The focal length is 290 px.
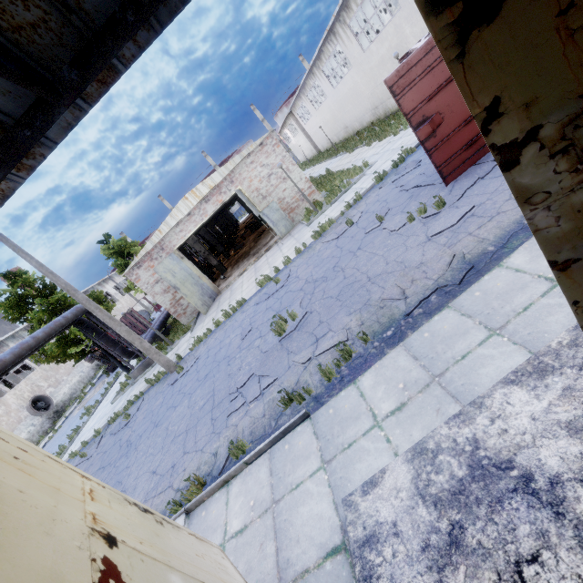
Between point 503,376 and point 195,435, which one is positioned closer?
point 503,376

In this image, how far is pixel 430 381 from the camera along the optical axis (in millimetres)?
4012

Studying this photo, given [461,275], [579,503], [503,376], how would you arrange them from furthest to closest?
1. [461,275]
2. [503,376]
3. [579,503]

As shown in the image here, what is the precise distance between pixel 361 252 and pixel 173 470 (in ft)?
24.8

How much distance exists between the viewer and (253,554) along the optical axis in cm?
396

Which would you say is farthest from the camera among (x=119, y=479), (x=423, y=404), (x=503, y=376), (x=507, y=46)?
(x=119, y=479)

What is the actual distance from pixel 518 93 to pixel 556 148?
45cm

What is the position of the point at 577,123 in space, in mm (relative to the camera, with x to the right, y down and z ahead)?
(1756, -1033, 1792)

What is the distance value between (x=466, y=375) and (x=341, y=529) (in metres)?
2.40

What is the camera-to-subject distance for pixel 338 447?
4.26 metres

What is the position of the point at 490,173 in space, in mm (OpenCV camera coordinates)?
(4700, -2785, 6883)

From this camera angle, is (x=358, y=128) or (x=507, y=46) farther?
(x=358, y=128)

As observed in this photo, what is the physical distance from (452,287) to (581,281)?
272 centimetres

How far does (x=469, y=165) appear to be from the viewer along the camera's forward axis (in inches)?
301

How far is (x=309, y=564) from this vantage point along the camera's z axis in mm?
3379

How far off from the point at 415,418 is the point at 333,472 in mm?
1356

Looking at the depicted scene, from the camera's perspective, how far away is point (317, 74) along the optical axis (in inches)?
1160

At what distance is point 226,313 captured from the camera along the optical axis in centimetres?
1350

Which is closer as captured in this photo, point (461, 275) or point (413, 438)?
point (413, 438)

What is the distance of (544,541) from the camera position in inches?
83.0

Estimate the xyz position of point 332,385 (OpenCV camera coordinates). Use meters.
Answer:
(0.74, 1.72, 5.33)

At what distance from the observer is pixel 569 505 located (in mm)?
2164

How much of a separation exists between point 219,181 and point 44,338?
1188 centimetres
